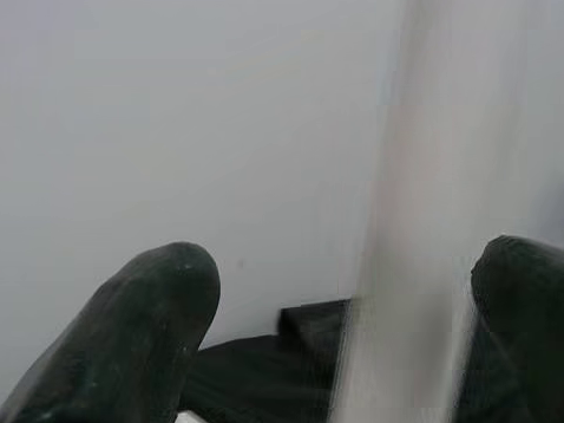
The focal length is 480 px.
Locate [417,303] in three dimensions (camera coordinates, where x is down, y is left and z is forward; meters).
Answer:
(0.020, -0.030, 0.106)

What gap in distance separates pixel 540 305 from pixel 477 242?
0.032m

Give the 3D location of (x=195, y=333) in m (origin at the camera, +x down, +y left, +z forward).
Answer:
(0.022, 0.016, 0.087)

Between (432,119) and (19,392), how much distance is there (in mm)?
90

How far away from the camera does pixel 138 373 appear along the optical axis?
6.3cm

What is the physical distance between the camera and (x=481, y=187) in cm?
10.5

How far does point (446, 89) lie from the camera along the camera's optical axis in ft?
0.339

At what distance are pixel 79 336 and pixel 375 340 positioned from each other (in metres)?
0.068

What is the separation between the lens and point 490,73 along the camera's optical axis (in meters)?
0.104

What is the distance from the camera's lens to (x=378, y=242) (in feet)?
0.359

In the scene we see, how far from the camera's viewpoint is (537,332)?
0.244 feet

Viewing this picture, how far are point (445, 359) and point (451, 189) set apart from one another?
0.040m

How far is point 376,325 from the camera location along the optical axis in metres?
0.109

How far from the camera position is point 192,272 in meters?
0.088

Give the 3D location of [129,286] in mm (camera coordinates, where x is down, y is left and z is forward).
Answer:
(12, 23, 74)

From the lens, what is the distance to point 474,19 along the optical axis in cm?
10.1

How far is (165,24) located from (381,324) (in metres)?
0.472
